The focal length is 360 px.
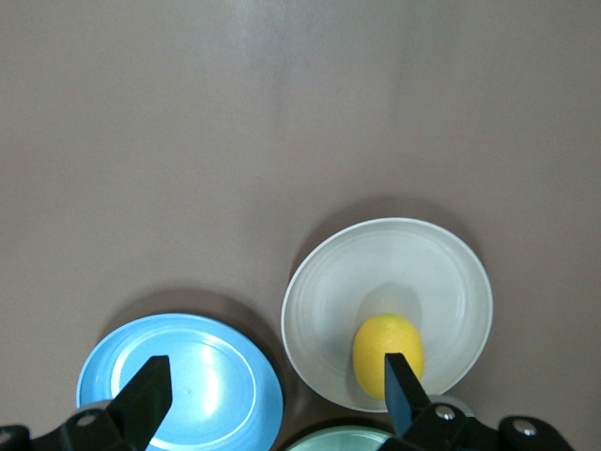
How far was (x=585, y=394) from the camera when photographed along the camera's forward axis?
37.0cm

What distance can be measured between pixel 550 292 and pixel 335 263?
21.0cm

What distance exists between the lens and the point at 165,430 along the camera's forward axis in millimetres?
345

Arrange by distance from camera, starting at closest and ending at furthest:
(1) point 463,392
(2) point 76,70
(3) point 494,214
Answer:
(2) point 76,70 < (3) point 494,214 < (1) point 463,392

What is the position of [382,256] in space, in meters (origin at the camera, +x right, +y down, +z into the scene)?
(0.072, 0.027, 0.328)

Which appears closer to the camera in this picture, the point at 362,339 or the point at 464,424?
the point at 464,424

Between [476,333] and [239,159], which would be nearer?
[239,159]

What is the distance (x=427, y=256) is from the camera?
0.326 meters

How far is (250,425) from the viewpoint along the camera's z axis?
1.133 ft

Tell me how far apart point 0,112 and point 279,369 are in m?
0.326

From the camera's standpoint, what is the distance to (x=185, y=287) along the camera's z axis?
333 mm

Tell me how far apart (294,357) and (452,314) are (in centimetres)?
15.4

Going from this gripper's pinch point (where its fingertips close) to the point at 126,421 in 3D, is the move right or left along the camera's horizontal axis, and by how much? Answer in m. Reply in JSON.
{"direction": "left", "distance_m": 0.044}

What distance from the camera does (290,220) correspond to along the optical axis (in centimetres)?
32.3

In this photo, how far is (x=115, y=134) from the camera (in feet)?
0.977

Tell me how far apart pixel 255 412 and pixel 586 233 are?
0.348 metres

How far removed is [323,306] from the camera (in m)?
0.336

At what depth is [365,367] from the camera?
310 millimetres

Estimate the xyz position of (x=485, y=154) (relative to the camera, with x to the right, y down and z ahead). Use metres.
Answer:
(0.157, -0.063, 0.312)

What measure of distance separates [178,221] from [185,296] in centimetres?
7.1

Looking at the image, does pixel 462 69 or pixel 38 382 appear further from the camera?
pixel 38 382

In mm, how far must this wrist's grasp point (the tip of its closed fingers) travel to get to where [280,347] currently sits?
193

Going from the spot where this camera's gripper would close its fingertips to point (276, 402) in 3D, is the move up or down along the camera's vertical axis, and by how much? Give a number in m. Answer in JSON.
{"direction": "down", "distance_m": 0.102}

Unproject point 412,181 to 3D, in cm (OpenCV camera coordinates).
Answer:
(9.6, -4.0, 31.8)

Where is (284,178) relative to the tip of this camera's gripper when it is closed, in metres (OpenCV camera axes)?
(-0.005, -0.102, 0.149)

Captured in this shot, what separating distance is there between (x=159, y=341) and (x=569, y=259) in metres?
0.386

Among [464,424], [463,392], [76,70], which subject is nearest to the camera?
[464,424]
